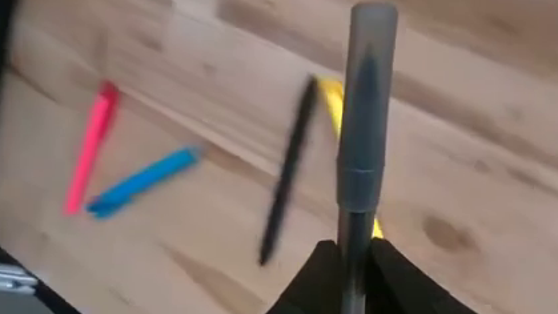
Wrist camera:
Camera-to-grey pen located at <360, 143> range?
about 3.7 inches
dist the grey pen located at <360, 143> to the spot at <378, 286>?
about 1.2 inches
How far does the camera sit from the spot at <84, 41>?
about 15.7 inches
